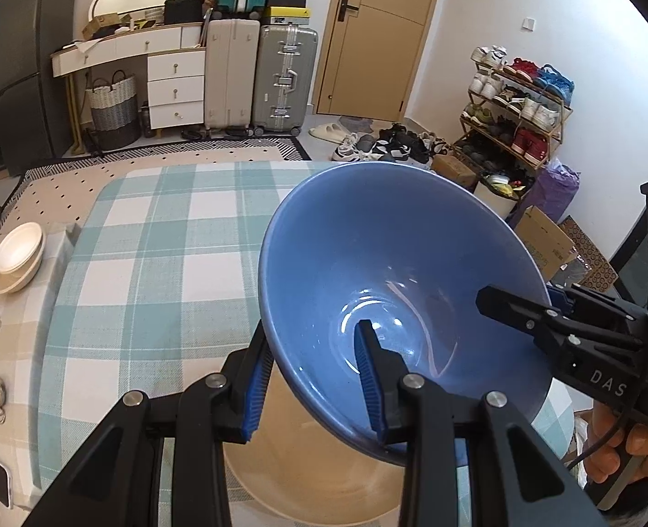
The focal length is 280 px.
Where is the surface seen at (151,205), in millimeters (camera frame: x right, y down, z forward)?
(-357, -118, 496)

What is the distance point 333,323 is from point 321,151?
6.783 ft

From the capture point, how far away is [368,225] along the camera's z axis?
203 millimetres

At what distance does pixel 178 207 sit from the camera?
50.9cm

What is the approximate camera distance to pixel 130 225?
0.449 metres

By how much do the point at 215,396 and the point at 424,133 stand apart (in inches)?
111.75

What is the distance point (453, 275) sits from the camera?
0.216 meters

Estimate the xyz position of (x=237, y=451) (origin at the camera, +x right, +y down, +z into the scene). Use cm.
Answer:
(-9.3, 20.7, 24.9)

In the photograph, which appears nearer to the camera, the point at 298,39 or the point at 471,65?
the point at 298,39

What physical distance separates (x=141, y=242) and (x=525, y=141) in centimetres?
219.6

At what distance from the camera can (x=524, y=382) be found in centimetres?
14.8

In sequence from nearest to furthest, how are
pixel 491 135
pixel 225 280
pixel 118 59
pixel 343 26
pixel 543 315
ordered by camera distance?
pixel 543 315 → pixel 225 280 → pixel 118 59 → pixel 491 135 → pixel 343 26

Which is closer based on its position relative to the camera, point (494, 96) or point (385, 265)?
point (385, 265)

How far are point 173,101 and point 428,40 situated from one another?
2.622 m

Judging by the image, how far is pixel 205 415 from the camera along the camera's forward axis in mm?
69

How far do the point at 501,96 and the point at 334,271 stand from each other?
7.217 ft

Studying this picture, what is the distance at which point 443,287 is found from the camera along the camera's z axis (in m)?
0.219

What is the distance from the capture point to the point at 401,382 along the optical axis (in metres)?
0.087

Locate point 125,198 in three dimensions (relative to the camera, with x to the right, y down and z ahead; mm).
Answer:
(-436, -140, 496)

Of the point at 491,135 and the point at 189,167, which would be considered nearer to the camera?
the point at 189,167

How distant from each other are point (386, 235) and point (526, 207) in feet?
6.106

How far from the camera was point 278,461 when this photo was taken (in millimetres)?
250

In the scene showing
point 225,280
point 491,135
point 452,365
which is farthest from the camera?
point 491,135
